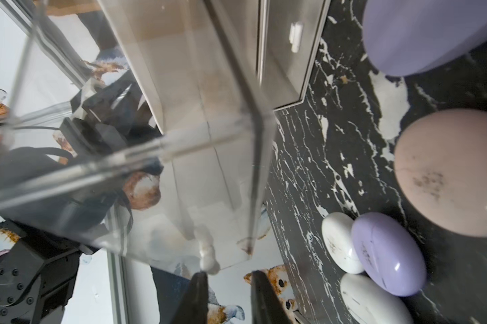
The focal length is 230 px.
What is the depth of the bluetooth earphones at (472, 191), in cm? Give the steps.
Physical span ≈ 4.6 cm
Opposite edges: (470, 236), (476, 110)
Apparent span = √((476 − 470)² + (236 − 110)²) = 126 px
Distance = focal length × physical span ÷ apparent span = 230 × 4.6 ÷ 126 = 8.4 cm
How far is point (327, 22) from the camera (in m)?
0.171
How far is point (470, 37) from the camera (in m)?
0.071
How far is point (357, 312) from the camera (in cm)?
18.8
